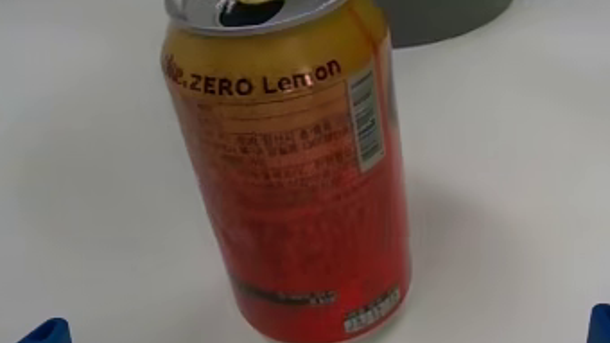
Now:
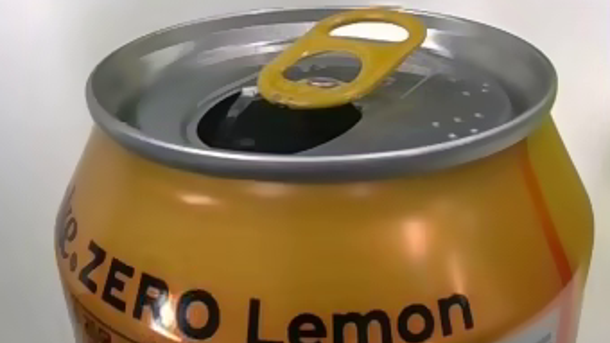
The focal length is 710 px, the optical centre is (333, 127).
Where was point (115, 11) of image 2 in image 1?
[47, 120]
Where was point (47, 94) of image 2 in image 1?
out of view
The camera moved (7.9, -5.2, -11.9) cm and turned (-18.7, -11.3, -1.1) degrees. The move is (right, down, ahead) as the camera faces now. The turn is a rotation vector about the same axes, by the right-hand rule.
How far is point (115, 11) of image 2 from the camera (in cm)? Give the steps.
Same point in image 1: (47, 120)
Lens distortion: small
Without the rotation = (47, 120) rotated by (18.7, 11.3, 1.1) degrees = (191, -119)
Shift in y = -119 - 11 = -130 px
Pixels from centre = -119 - 127 = -246 px
Depth = (focal length × move down - pixels from centre × move ahead) / shift = (710 × (-5.2) - (-246) × (-11.9)) / (-130) = (-3692 - 2927.4) / (-130) = -6619.4 / (-130) = 50.9 cm
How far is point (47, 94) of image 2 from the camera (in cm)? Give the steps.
Same point in image 1: out of view, so can't triangulate
Depth ≈ 47.4 cm
